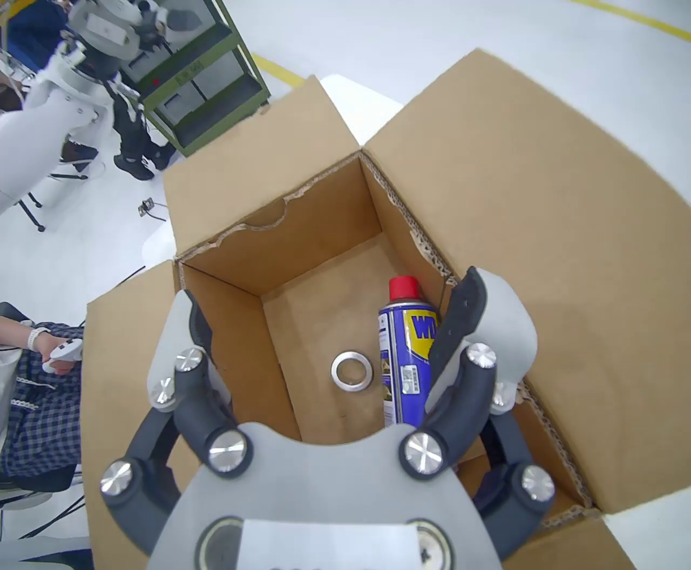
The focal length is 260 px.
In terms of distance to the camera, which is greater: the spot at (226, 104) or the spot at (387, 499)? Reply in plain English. Of the two, the spot at (226, 104) and the spot at (387, 499), the farther is the spot at (226, 104).
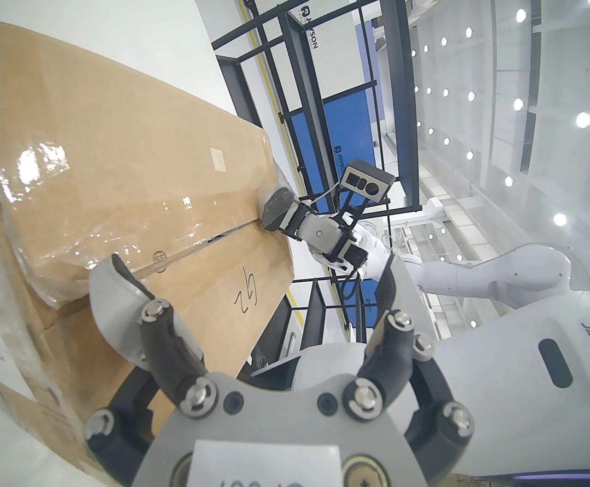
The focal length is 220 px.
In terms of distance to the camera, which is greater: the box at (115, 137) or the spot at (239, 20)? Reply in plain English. Of the two, the box at (115, 137) and the spot at (239, 20), the farther is the spot at (239, 20).
